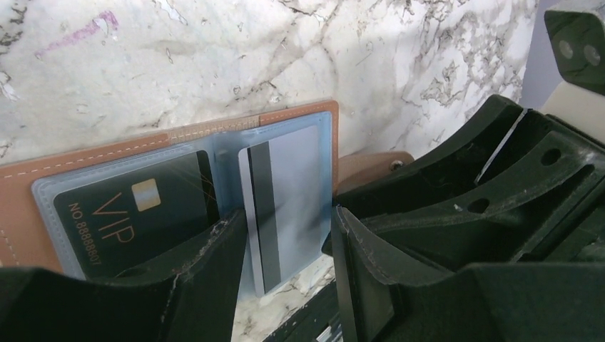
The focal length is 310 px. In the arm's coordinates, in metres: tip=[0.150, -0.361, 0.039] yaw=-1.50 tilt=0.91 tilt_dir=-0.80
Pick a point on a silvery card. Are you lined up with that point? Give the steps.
Silvery card: pixel (285, 171)
Going straight down, the gripper lands at: (272, 205)
Gap right in the image ≈ 0.009 m
Gap up in the image ≈ 0.016 m
Image right, in the arm's axes = (cos(yaw), sin(yaw)) = (cos(-1.50), sin(-1.50)) = (0.071, -0.997)
Image up, in the arm's axes = (-sin(yaw), cos(yaw)) = (0.997, 0.071)
Move = gap right · image right + gap up · image up = 0.009 · (0.071, -0.997) + 0.016 · (0.997, 0.071) = (0.017, -0.008) m
Target = tip + move = (0.150, -0.361) + (0.017, -0.008) = (0.167, -0.369) m
Length of the move = √(0.017² + (-0.008)²) = 0.019 m
Lined up (within 0.02 m)? 0.019 < 0.02, so yes
